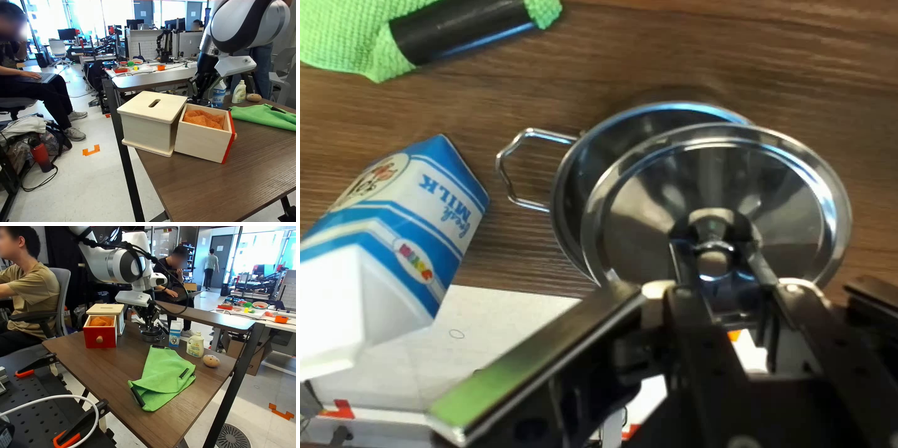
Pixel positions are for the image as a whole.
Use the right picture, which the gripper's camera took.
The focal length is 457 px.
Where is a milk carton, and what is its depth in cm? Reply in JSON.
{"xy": [383, 240], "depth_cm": 15.2}
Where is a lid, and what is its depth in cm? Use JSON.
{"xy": [714, 187], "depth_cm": 17.3}
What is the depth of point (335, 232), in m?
0.154
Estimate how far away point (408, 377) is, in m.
1.343
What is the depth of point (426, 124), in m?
0.208
